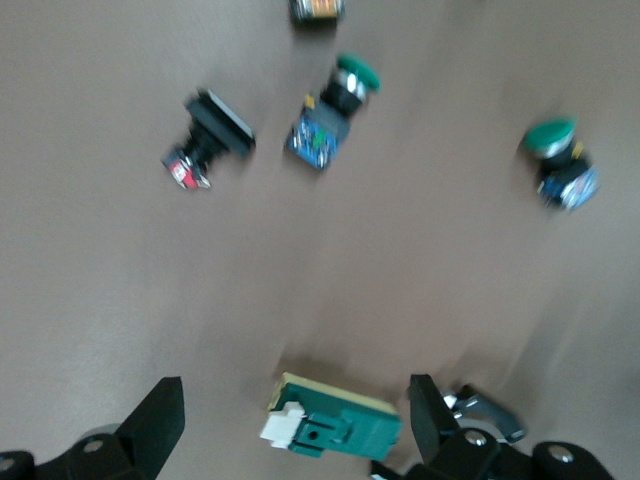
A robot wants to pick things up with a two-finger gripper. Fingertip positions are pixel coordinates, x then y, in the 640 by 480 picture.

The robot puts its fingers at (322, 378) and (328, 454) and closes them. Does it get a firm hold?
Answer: Yes

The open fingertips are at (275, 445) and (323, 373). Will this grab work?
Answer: Yes

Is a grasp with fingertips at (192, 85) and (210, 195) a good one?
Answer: Yes

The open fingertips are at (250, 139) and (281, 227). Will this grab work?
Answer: No

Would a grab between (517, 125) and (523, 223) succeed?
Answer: No

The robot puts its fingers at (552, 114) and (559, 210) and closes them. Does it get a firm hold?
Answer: Yes

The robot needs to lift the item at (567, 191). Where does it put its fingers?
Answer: [[529, 182], [581, 143]]

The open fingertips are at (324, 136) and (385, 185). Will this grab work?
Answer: No

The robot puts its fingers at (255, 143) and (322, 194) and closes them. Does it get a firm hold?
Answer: No

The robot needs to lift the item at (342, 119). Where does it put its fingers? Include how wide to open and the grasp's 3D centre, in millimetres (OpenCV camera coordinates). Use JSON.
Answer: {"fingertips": [[293, 90], [355, 135]], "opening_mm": 59, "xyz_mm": [2, -97, 293]}

